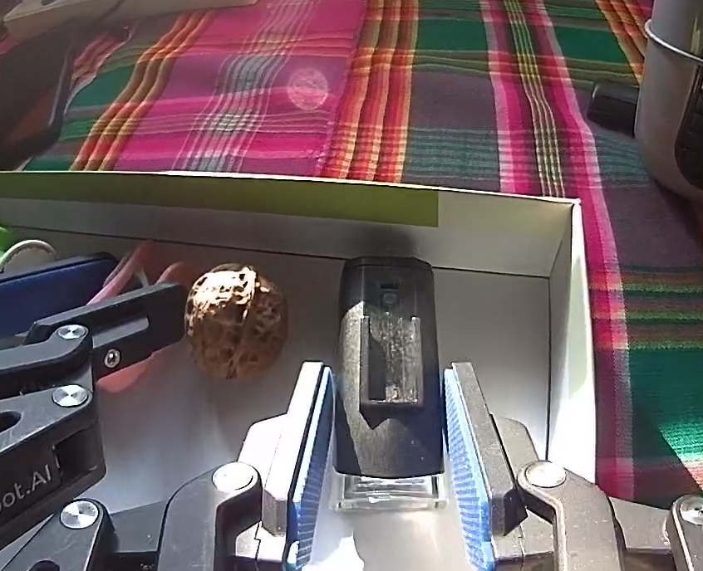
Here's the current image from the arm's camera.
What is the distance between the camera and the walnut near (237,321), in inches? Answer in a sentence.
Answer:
Looking through the camera, the walnut near (237,321) is about 5.1 in away.
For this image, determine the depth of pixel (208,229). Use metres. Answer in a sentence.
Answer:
Relative to the camera, pixel (208,229) sits at a depth of 0.165 m.
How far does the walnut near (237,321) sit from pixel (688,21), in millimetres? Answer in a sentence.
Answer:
The distance of pixel (688,21) from the walnut near (237,321) is about 154 mm.
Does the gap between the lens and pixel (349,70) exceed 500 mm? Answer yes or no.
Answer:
no
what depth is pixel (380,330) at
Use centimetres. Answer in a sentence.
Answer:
In this image, the depth of pixel (380,330) is roughly 12.5 cm.
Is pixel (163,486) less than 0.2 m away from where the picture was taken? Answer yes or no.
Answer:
yes
